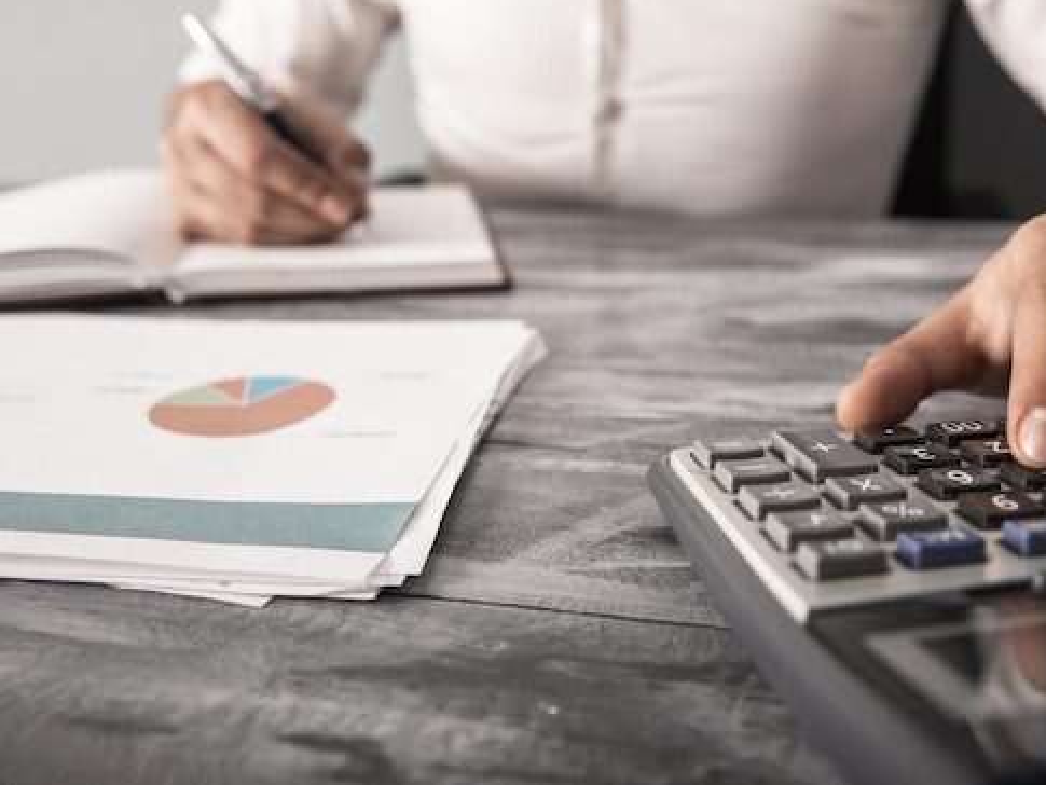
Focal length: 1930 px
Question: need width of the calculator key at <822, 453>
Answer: 11 mm.

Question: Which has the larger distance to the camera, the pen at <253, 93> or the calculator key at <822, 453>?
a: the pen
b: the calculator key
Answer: a

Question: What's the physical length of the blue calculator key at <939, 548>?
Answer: 17 mm.

